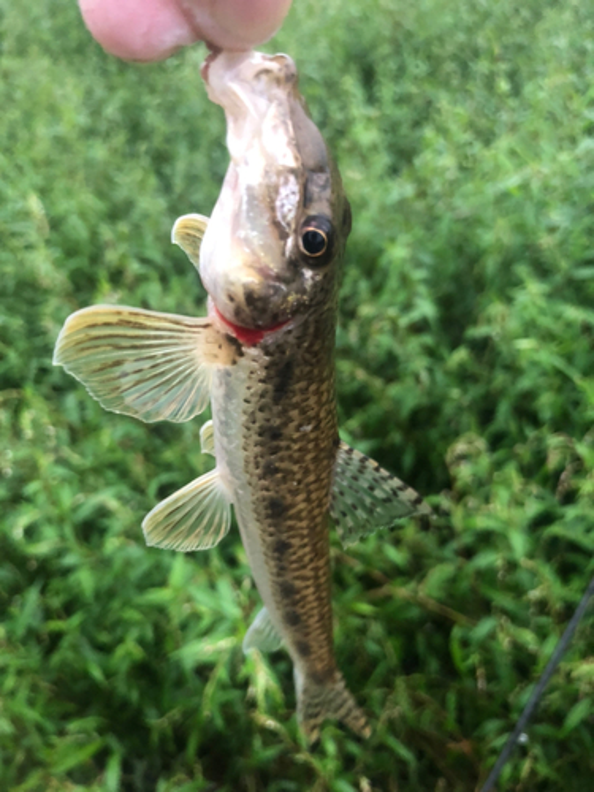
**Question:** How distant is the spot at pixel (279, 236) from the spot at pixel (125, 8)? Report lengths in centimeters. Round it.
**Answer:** ~4 centimeters

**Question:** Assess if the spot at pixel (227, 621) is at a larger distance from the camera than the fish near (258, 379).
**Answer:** Yes

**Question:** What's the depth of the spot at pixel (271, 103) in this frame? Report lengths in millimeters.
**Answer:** 117 millimeters.

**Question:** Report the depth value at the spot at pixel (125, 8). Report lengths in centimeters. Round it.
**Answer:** Close to 11 centimeters.

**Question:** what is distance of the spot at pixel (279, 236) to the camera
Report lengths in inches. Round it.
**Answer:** The depth is 5 inches.

